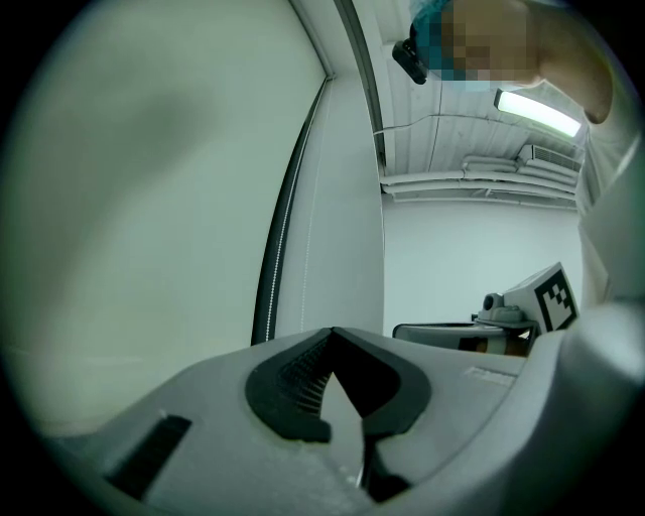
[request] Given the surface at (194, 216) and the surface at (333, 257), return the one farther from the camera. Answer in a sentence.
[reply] Of the surface at (194, 216) and the surface at (333, 257), the one farther from the camera is the surface at (333, 257).
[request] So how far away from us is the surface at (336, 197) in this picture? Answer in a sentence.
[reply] From where the picture was taken, the surface at (336, 197) is about 35.0 cm away.
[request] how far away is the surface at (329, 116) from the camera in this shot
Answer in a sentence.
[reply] From where the picture was taken, the surface at (329, 116) is about 47.9 cm away.
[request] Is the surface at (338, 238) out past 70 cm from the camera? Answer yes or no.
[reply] No
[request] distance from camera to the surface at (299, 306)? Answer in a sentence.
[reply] The surface at (299, 306) sits 30.8 cm from the camera.
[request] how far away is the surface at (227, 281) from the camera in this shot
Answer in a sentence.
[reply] The surface at (227, 281) has a depth from the camera of 23.5 cm.
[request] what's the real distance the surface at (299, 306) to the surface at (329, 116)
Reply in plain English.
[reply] Straight-line distance, the surface at (299, 306) to the surface at (329, 116): 69.3 cm.
